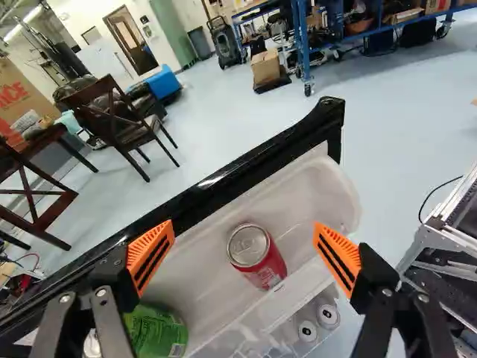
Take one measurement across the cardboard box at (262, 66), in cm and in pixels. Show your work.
Actual span ≈ 37.9 cm
Edge pixels: (252, 69), (278, 63)
Span in the image = √((278 − 252)² + (69 − 63)²) = 27 px
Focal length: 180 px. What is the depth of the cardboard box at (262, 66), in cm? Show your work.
Depth = focal length × actual span ÷ span in the image = 180 × 37.9 ÷ 27 = 252.7 cm
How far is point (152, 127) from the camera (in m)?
1.668
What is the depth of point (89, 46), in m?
4.976
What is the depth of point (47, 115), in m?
1.680
